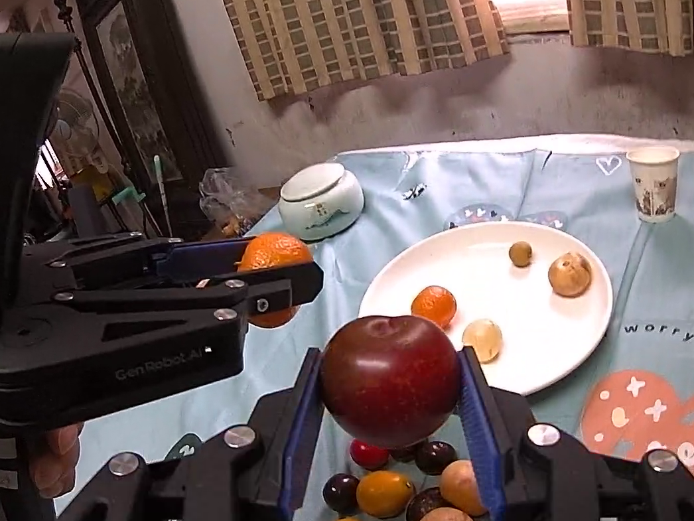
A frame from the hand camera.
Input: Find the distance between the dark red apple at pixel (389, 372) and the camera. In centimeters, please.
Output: about 9.8 centimeters
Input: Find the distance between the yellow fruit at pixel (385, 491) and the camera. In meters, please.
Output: about 0.262 meters
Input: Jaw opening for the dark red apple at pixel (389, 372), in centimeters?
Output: about 3.6 centimeters
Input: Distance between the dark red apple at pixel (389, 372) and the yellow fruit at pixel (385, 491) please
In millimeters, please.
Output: about 218 millimeters
